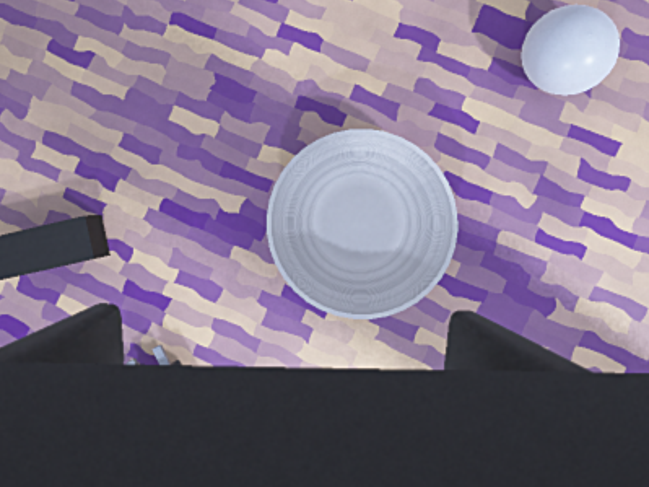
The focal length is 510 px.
From the wrist camera view, is the ball at (570, 49) on the gripper's left side? Yes or no?
Answer: no
I want to know the distance between the gripper fingertips and the bowl at (361, 223). In meters, please.
Answer: I'd put it at 0.250 meters.
In the gripper frame, how far must I translate up or down so I'm aligned with the ball at (570, 49)? In meters, please.
Answer: Nudge it 0.073 meters up.
Relative to the gripper, how far over to the left or right is the block at (44, 248)? In meters, please.
Answer: 0.175 meters to the left, more or less.
Please say whether the spot at (527, 251) lies to the right of the robot's hand. Yes or no?
Answer: yes
right of the claw: the spot at (568, 124)? Yes or no?
Answer: yes
How far across, left or right, is the spot at (407, 357) from the jaws? In meters, please.
Answer: 0.084 meters to the right, roughly.
